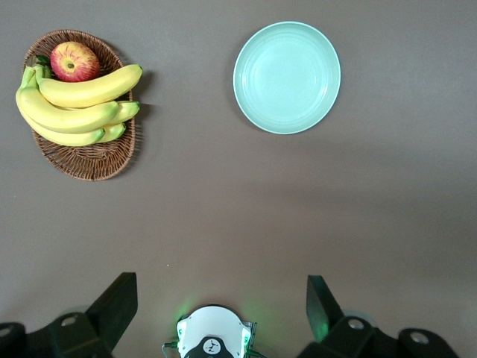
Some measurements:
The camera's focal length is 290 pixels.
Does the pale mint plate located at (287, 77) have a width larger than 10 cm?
Yes
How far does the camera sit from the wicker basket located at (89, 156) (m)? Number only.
0.599
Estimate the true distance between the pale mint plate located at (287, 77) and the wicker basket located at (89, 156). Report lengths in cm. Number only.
43.2
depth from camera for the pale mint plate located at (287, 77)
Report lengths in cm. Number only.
55.0
